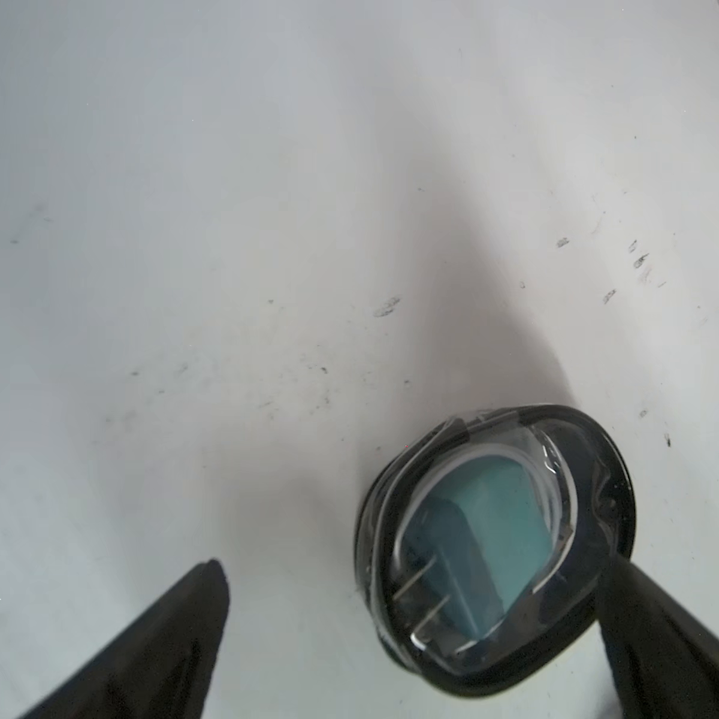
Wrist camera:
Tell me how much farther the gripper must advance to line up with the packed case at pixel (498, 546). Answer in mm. 30 mm
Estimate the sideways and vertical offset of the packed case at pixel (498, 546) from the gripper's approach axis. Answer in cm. right 2.9 cm / down 2.7 cm
